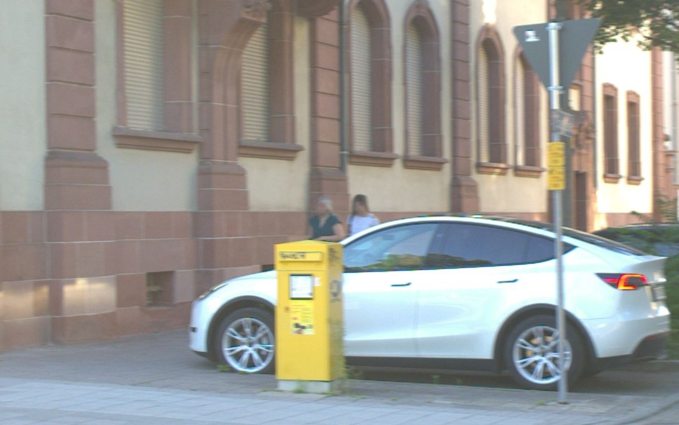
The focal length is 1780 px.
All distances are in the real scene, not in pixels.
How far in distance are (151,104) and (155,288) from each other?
2.36 metres

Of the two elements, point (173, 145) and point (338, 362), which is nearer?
point (338, 362)

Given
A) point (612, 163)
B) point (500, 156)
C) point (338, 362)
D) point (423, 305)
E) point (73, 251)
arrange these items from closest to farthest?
point (338, 362) → point (423, 305) → point (73, 251) → point (500, 156) → point (612, 163)

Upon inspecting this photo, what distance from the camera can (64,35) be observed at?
19.6m

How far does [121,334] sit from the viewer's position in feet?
66.8

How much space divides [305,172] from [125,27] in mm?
5690

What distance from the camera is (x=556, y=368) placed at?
53.1ft

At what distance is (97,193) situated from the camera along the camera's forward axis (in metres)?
19.9

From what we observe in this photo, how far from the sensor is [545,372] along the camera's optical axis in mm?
16181

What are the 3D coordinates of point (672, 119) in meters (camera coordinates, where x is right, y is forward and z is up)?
(9.50, 50.74, 2.64)

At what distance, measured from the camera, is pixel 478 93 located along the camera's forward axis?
110 ft

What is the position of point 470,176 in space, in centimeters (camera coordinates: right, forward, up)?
(246, 3333, 66)

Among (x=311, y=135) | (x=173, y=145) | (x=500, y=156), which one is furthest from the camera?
(x=500, y=156)

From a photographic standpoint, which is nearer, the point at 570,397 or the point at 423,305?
the point at 570,397

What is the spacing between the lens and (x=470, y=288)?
16.5m

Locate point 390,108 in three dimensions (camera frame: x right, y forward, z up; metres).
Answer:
(0.86, 30.03, 1.74)

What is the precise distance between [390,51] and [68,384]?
15.5 meters

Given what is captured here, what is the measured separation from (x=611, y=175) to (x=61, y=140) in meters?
26.5

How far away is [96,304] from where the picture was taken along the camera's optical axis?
19.9 meters

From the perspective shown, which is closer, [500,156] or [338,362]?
[338,362]

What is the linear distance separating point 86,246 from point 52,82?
6.00 ft

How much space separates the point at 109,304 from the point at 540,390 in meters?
6.11

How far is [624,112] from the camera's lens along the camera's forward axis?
46.3 metres
